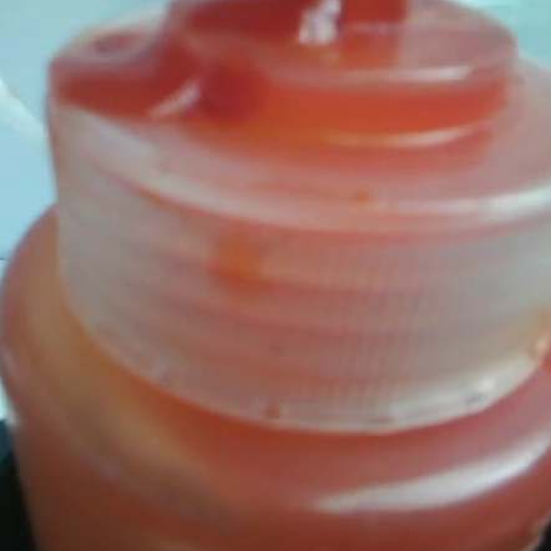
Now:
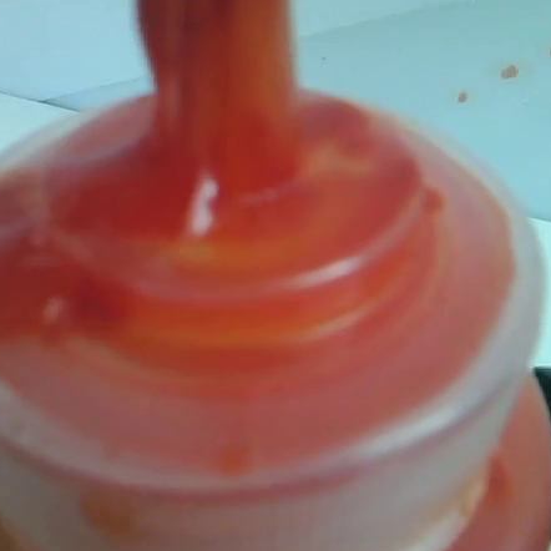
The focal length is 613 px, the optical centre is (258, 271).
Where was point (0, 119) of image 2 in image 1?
out of view
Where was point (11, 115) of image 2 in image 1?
out of view
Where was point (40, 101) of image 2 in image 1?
out of view
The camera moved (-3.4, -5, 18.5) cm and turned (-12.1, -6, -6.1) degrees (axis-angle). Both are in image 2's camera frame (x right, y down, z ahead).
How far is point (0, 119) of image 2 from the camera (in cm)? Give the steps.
Match in image 1: out of view, so can't triangulate
Estimated depth: about 41.9 cm
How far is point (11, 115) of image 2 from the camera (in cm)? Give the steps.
Match in image 1: out of view, so can't triangulate
Estimated depth: about 42.2 cm
